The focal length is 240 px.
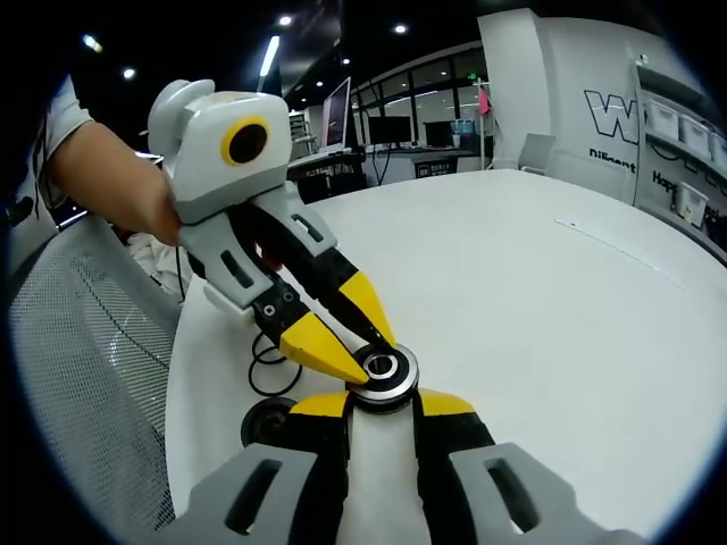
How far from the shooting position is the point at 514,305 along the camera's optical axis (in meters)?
0.18

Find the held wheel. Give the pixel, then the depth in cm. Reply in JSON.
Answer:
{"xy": [384, 372], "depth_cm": 12.7}

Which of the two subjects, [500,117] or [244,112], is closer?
[244,112]

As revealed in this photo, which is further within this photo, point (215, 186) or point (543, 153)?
point (543, 153)

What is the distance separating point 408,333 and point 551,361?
0.11 metres

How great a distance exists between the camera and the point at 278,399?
0.11 meters

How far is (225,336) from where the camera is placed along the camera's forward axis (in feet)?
0.62

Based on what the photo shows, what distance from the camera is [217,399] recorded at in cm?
13.0

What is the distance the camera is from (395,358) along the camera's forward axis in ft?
0.43

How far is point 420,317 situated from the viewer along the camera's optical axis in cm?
18.6

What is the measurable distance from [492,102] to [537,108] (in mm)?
491

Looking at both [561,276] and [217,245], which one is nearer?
[217,245]

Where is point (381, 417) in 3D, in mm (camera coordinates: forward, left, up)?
(118, -4, -77)

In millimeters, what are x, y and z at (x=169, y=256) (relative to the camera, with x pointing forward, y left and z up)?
(497, 574, 66)

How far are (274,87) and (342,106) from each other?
3.93 metres

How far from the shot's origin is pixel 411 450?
0.10 meters

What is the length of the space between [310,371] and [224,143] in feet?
0.48

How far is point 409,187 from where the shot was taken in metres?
0.58
